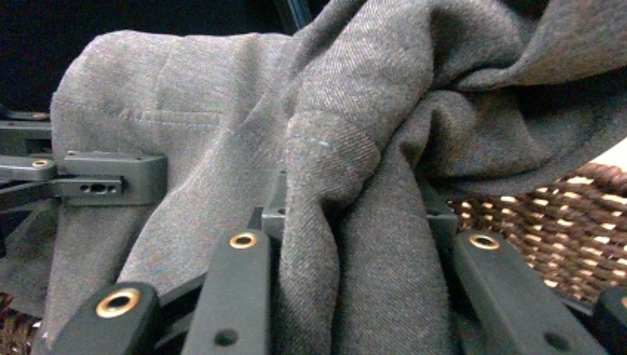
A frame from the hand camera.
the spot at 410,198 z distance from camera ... 7.4 centimeters.
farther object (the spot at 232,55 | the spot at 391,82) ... The spot at 232,55.
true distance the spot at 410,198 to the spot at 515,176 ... 4.9 centimeters.
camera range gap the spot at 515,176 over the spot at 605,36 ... 3.2 centimeters.
